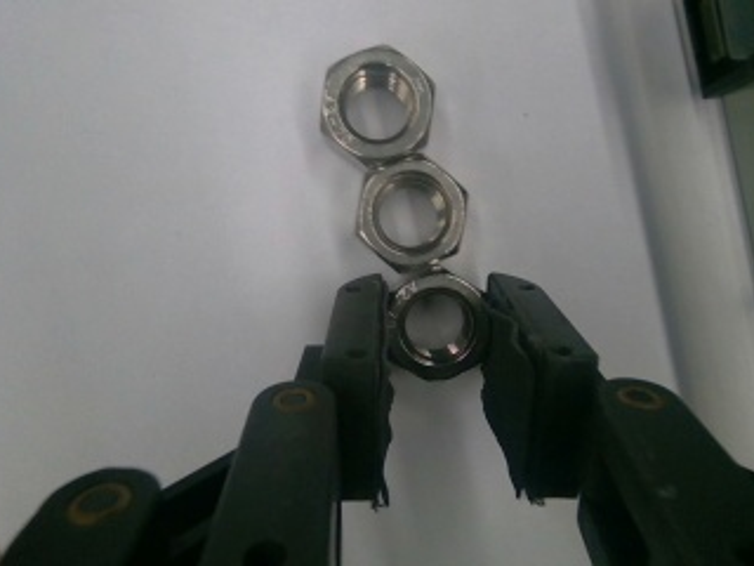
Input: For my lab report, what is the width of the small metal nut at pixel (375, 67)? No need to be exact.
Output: About 0.02 m
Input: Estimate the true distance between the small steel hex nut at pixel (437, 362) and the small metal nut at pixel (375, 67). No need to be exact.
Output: About 0.06 m
